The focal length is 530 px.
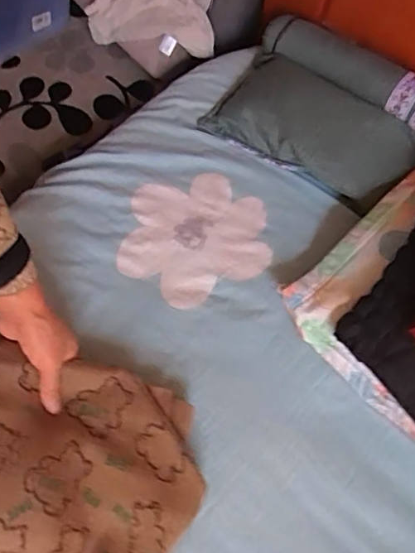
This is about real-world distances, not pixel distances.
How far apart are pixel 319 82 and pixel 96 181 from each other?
35.0 cm

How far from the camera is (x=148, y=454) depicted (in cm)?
57.9

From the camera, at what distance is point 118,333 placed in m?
0.657

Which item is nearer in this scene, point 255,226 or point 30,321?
point 30,321

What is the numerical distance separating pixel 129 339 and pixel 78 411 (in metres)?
0.106

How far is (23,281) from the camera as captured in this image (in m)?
0.513

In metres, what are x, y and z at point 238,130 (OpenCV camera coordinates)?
(0.044, -0.213, 0.750)

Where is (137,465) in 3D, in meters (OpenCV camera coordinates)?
(-0.074, 0.195, 0.574)

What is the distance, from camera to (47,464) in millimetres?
545

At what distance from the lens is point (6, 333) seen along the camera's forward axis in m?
0.569

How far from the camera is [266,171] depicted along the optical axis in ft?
2.431

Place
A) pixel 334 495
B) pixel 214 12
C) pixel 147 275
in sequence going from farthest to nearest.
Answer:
pixel 214 12, pixel 147 275, pixel 334 495

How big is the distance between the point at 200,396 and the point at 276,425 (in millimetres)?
94

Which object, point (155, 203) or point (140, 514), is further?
point (155, 203)

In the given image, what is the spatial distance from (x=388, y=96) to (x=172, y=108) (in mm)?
305

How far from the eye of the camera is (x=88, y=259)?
2.253 feet

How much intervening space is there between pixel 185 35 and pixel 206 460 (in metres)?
0.623

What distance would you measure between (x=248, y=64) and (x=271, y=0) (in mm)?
153

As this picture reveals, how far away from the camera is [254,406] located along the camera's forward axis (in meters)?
0.643

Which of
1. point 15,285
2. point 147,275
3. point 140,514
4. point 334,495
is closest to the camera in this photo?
point 15,285

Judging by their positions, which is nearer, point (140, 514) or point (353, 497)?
point (140, 514)

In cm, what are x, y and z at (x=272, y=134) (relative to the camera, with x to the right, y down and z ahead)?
(9.3, -20.5, 74.6)

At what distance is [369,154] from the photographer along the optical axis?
71.0 cm
